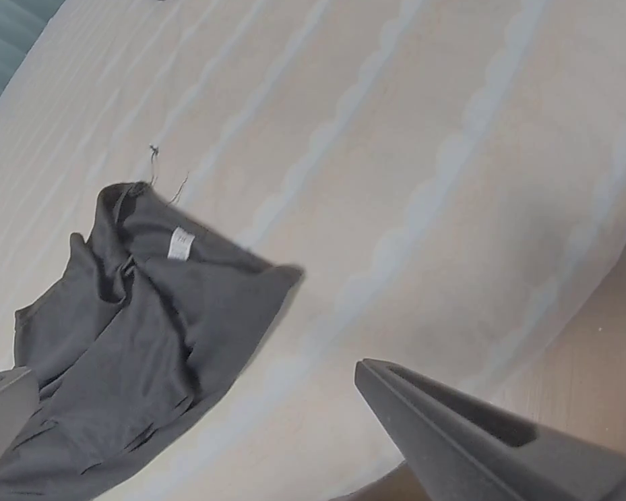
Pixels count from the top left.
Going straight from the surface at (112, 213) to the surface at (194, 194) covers 0.08 meters.
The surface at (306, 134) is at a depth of 0.22 meters.
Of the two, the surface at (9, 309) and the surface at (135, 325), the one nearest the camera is the surface at (135, 325).
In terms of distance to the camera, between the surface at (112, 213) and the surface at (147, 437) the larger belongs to the surface at (112, 213).
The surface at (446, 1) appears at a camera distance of 0.20 meters.
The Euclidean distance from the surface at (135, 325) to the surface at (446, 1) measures 0.30 meters.
